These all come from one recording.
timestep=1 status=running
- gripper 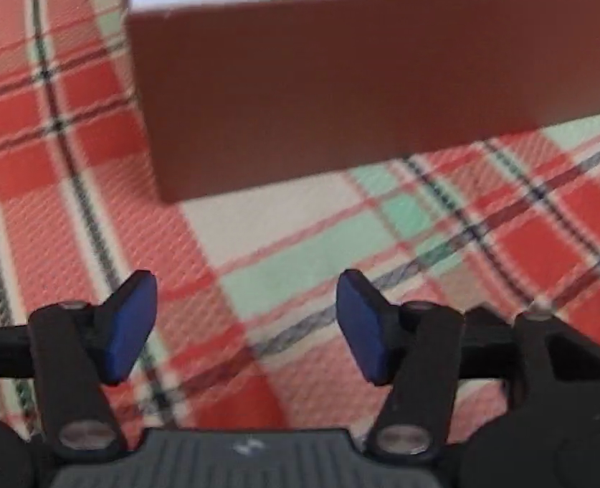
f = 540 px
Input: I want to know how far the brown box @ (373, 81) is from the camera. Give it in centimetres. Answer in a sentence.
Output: The brown box @ (373, 81) is at a depth of 20.2 centimeters.
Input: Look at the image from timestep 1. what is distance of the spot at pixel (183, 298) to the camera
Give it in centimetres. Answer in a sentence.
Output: Along the camera's viewing axis, the spot at pixel (183, 298) is 21.1 centimeters out.
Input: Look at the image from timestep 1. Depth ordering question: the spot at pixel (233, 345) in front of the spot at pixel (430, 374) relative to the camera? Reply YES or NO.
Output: NO
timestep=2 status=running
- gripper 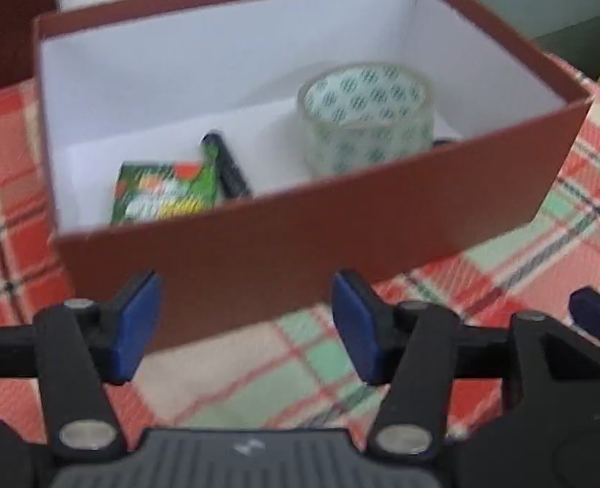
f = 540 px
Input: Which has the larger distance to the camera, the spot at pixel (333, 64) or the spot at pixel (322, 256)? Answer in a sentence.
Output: Between the spot at pixel (333, 64) and the spot at pixel (322, 256), the object deeper in the scene is the spot at pixel (333, 64).
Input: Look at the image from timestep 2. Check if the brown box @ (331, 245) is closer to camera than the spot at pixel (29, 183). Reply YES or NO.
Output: YES
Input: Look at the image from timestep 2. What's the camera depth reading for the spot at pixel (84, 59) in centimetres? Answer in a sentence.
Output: The spot at pixel (84, 59) appears at a camera distance of 30.0 centimeters.
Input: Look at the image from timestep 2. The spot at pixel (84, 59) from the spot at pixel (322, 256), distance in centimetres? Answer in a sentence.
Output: The spot at pixel (322, 256) lies at a distance from the spot at pixel (84, 59) of about 19.6 centimeters.
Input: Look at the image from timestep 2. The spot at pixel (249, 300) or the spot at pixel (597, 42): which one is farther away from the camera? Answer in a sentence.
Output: In terms of distance to the camera, between the spot at pixel (249, 300) and the spot at pixel (597, 42) the larger belongs to the spot at pixel (597, 42).
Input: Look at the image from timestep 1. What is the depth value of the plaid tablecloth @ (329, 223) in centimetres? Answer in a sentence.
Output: Seen from the camera, the plaid tablecloth @ (329, 223) lies at a depth of 23.4 centimeters.
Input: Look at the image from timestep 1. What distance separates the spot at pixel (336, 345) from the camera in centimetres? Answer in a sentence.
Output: The scene depth at the spot at pixel (336, 345) is 20.0 centimeters.
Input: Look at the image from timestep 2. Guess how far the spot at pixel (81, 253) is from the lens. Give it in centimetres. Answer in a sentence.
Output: The z-distance from the camera to the spot at pixel (81, 253) is 18.1 centimeters.
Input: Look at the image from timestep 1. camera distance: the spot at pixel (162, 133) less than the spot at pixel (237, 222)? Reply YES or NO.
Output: YES
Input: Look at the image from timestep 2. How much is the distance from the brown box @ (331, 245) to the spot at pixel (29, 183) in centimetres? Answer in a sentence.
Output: A straight line from the brown box @ (331, 245) to the spot at pixel (29, 183) would be 21.9 centimeters long.
